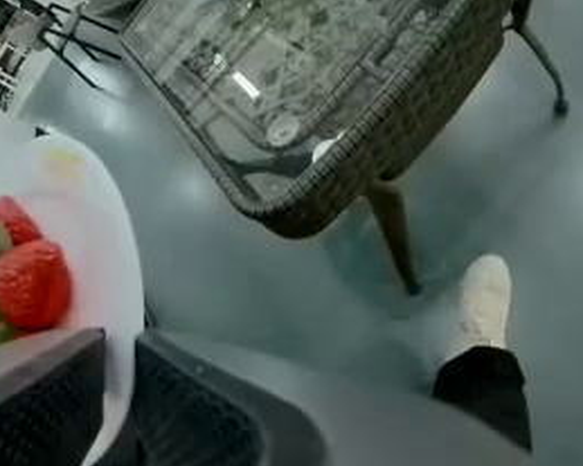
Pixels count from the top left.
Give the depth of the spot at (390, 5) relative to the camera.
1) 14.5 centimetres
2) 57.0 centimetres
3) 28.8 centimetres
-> 3
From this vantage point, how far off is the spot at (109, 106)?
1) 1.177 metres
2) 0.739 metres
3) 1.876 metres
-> 3
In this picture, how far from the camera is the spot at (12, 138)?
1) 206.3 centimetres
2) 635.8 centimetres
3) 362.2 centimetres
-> 1
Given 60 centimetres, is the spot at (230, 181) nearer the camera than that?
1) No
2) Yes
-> 2
